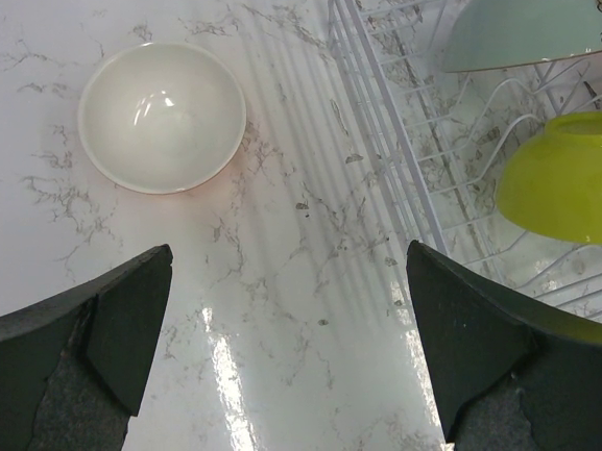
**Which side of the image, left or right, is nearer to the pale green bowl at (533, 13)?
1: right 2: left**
1

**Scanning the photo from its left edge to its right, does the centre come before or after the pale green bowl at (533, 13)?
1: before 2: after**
1

